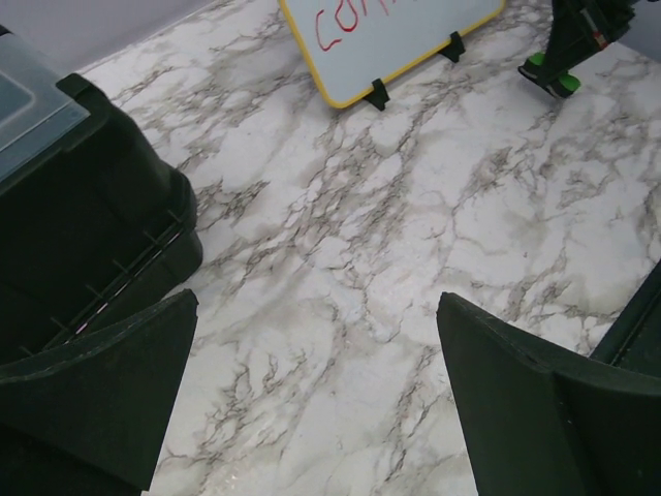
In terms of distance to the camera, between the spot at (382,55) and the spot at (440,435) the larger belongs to the spot at (382,55).
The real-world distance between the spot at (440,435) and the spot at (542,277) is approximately two hundred one millimetres.
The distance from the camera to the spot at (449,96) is five hundred fifty-two millimetres.
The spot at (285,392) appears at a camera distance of three hundred seventy-five millimetres.
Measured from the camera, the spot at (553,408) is seventy-three millimetres away.
